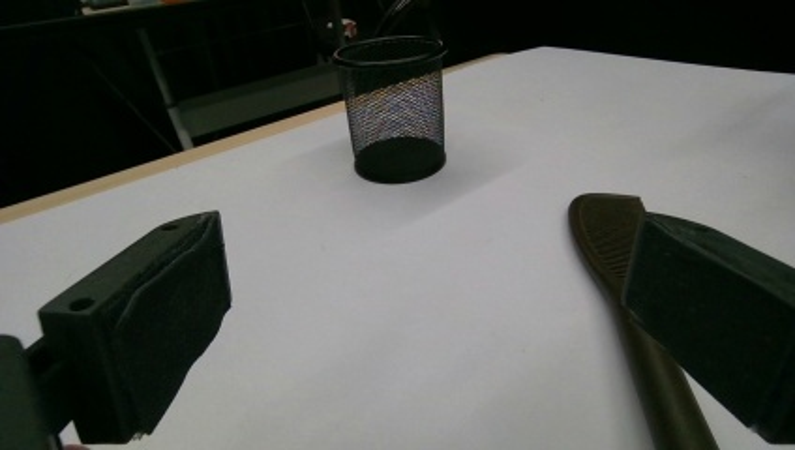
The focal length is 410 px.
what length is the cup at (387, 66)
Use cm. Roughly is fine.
Somewhere around 12 centimeters.
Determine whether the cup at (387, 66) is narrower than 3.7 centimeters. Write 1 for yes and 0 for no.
0
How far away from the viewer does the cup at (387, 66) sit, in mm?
Roughly 285 millimeters.
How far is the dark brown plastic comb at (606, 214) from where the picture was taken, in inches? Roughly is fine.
Somewhere near 11 inches.
